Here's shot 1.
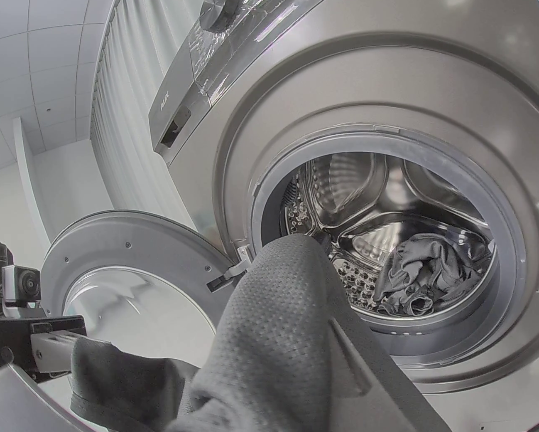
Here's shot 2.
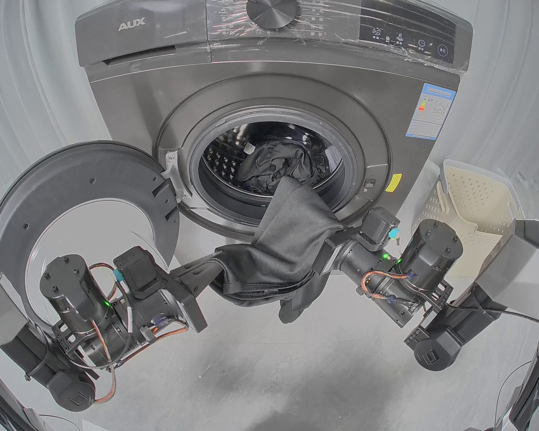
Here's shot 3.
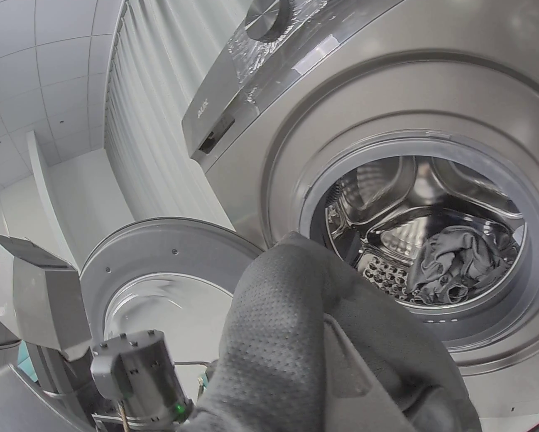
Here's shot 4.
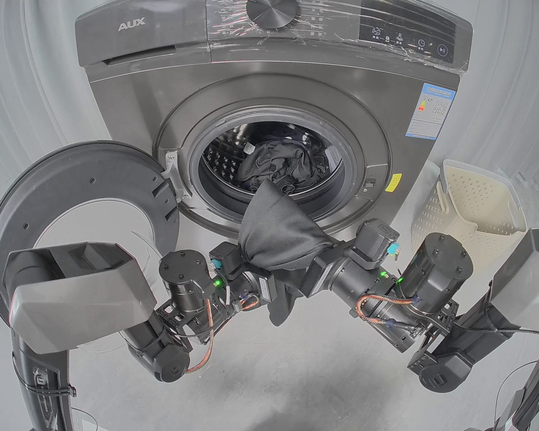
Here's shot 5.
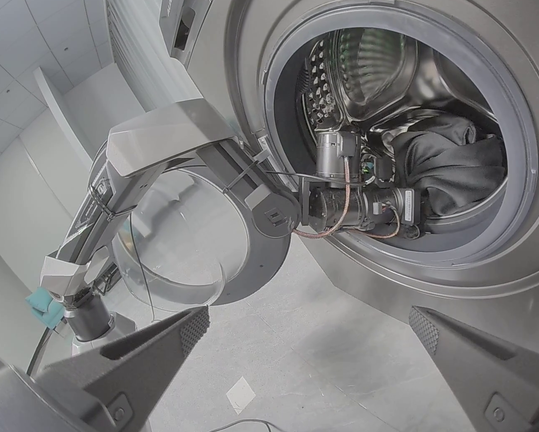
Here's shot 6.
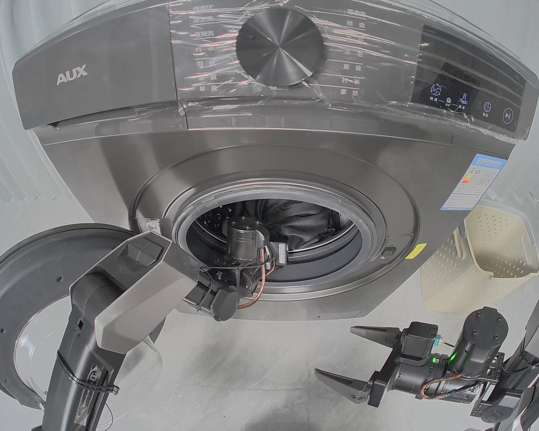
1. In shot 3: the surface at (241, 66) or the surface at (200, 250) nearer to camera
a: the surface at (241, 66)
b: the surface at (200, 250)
a
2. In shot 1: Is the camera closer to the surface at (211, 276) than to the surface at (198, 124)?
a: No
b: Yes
a
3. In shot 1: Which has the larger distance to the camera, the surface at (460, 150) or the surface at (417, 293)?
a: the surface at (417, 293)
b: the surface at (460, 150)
a
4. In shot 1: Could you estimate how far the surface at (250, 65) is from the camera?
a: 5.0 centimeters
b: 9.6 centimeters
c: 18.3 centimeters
c
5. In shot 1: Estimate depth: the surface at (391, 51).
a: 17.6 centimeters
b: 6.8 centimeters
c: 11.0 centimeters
c
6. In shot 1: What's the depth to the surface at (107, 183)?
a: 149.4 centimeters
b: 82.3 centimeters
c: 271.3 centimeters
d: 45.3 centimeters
c
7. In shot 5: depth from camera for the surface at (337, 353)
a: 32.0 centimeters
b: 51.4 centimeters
b
